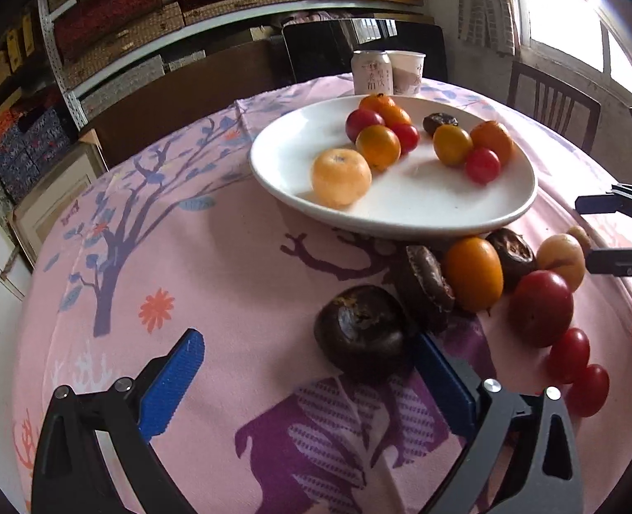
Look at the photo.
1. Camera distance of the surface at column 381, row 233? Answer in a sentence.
The surface at column 381, row 233 lies at roughly 12.9 cm from the camera.
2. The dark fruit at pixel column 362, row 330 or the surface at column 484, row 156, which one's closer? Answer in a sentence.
Of the surface at column 484, row 156 and the dark fruit at pixel column 362, row 330, nearest the camera position is the dark fruit at pixel column 362, row 330.
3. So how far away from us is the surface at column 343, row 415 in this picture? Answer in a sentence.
Relative to the camera, the surface at column 343, row 415 sits at a depth of 10.0 cm.
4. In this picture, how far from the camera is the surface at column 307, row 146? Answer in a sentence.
From the lens, the surface at column 307, row 146 is about 23.9 cm away.
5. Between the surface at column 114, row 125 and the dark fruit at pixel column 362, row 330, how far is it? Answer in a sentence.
The actual distance between the dark fruit at pixel column 362, row 330 and the surface at column 114, row 125 is close to 115.5 cm.
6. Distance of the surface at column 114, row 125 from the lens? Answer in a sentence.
Along the camera's viewing axis, the surface at column 114, row 125 is 67.6 cm out.
